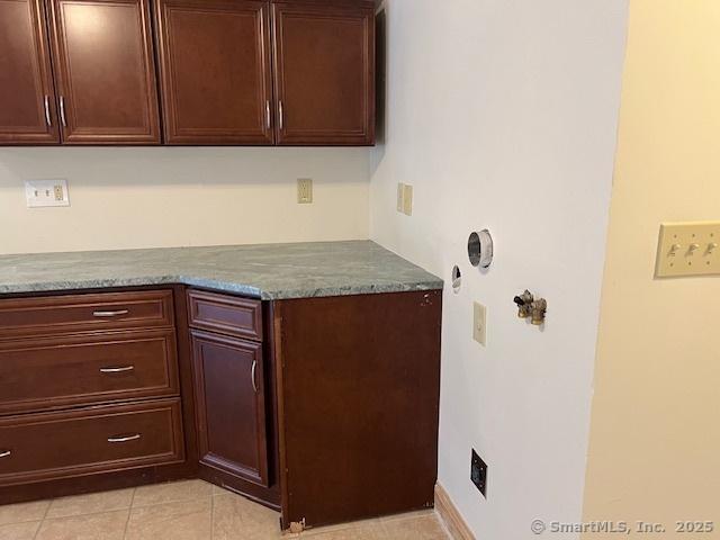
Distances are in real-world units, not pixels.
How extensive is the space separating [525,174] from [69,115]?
1735 millimetres

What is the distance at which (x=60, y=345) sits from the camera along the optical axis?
198cm

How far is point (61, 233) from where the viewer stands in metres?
2.44

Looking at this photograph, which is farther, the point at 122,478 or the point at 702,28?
the point at 122,478

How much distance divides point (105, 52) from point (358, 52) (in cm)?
98

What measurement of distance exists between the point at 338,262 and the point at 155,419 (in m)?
0.93

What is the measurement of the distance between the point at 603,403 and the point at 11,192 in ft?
7.99

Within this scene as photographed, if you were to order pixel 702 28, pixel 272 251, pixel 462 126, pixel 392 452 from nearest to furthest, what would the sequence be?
pixel 702 28 < pixel 462 126 < pixel 392 452 < pixel 272 251

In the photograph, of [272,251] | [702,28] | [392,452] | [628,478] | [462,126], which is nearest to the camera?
[702,28]

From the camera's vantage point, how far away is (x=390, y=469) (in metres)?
1.99

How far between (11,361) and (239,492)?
0.96 m

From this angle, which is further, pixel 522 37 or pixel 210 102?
pixel 210 102

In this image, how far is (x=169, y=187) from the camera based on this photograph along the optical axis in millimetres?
2516

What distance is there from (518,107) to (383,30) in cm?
122

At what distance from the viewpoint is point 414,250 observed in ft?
7.07

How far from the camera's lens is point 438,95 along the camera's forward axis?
1.83 metres

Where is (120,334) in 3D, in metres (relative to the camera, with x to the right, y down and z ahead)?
(-0.88, 0.24, 2.02)

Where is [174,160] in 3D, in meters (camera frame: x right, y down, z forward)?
(-0.84, -0.50, 2.49)

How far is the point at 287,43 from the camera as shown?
7.19 ft

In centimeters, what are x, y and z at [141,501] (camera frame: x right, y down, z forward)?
(-84, 89, 211)

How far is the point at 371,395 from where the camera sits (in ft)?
6.27

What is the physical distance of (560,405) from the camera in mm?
1235

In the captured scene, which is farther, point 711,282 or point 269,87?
point 269,87
